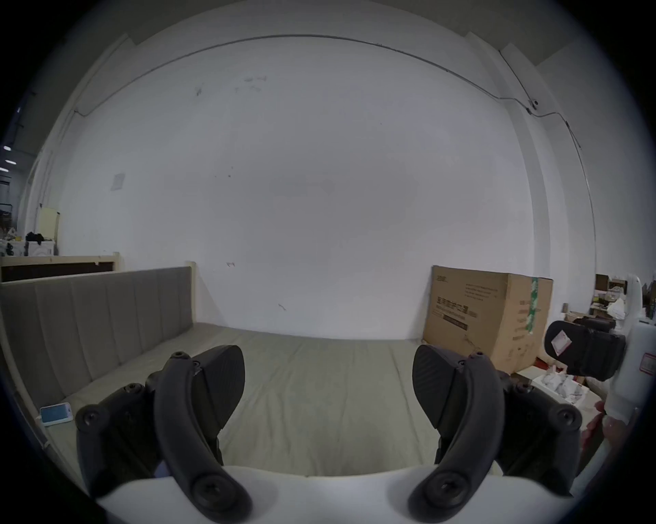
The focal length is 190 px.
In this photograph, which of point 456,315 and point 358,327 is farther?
point 358,327

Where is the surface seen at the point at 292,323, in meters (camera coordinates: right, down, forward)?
(-0.211, 0.364, 1.109)

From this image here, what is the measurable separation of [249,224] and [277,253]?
247 millimetres

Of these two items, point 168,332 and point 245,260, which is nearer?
point 168,332

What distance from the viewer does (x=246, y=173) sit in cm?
106.0

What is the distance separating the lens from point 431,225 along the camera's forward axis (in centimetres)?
115.7

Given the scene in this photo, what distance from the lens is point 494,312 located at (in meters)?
0.608

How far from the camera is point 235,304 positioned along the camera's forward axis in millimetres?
1081

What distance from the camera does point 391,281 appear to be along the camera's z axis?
1149mm

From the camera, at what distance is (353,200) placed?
1116mm

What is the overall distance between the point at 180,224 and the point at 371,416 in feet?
4.744

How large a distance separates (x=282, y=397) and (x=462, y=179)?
1.721 meters

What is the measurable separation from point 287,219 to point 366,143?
2.381 feet

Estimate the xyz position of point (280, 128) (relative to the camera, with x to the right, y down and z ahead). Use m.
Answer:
(-0.318, -0.893, 1.063)

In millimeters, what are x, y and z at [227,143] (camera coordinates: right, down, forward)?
(-686, -809, 1039)

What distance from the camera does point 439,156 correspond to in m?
1.145

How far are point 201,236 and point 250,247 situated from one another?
1.142 ft

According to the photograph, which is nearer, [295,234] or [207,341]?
[207,341]

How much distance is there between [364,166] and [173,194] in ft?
4.322

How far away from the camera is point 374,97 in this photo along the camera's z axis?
1.102 m

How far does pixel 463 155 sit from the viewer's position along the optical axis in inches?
45.58
